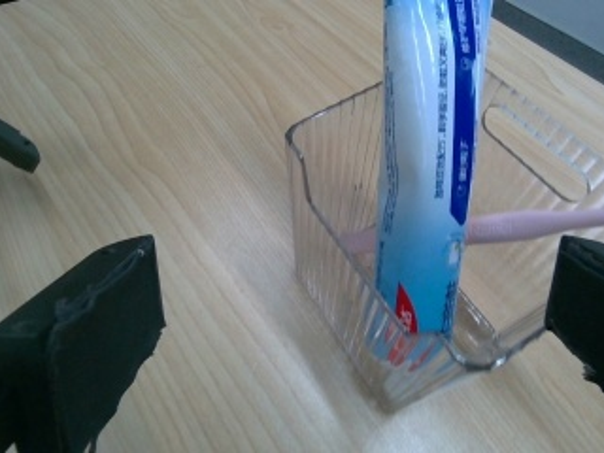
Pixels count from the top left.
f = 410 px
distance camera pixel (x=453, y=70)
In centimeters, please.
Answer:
14.8 cm.
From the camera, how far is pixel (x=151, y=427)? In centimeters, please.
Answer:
19.7 cm.
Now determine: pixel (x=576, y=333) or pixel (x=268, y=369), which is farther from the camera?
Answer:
Pixel (x=268, y=369).
